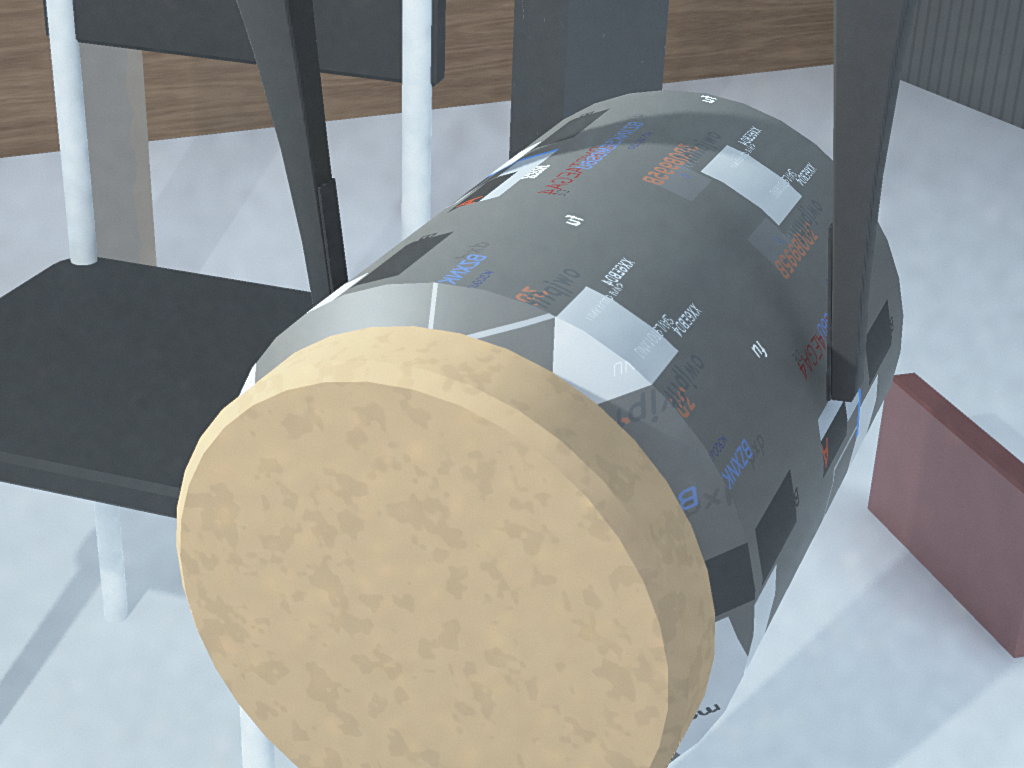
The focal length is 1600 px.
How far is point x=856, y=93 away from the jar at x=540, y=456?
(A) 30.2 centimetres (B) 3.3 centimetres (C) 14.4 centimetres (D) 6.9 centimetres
(D)
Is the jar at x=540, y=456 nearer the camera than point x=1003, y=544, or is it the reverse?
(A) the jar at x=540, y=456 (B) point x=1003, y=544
(A)
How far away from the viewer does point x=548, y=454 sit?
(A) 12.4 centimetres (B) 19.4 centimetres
(B)
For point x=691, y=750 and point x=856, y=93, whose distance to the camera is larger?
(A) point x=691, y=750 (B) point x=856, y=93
(A)
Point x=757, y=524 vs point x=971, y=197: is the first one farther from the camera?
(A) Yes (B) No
(B)
